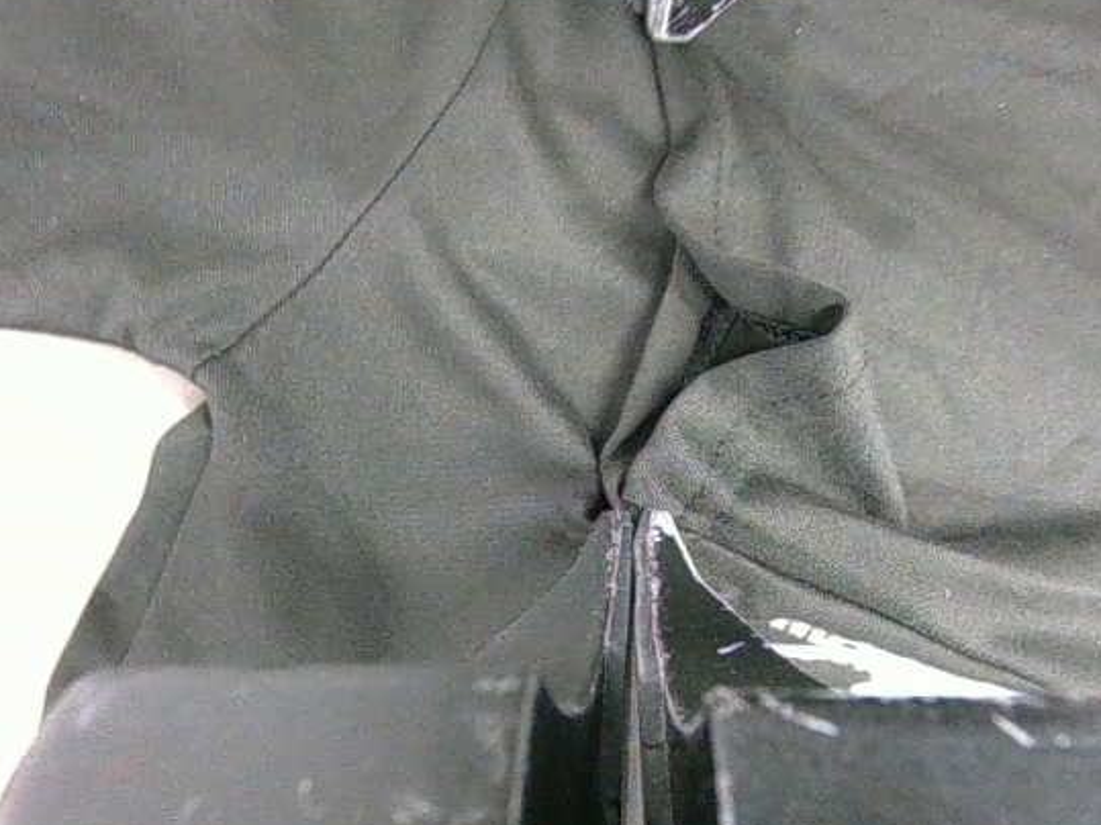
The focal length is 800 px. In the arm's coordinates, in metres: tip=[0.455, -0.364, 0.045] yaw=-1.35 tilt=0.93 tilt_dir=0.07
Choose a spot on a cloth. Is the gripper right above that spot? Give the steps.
Cloth: at (875, 280)
Going straight down, the gripper lands at: (620, 526)
Gap right in the image ≈ 0.055 m
Gap up in the image ≈ 0.052 m
Image right, in the arm's axes = (cos(yaw), sin(yaw)) = (cos(-1.35), sin(-1.35)) = (0.219, -0.976)
Image up, in the arm's axes = (-sin(yaw), cos(yaw)) = (0.976, 0.219)
Move = gap right * image right + gap up * image up = 0.055 * (0.219, -0.976) + 0.052 * (0.976, 0.219) = (0.063, -0.042) m
Target = tip + move = (0.455, -0.364) + (0.063, -0.042) = (0.518, -0.406) m
Distance to move = sqrt(0.063^2 + (-0.042)^2) = 0.076 m
Lined up (within 0.02 m)? 0.076 >= 0.02, so no
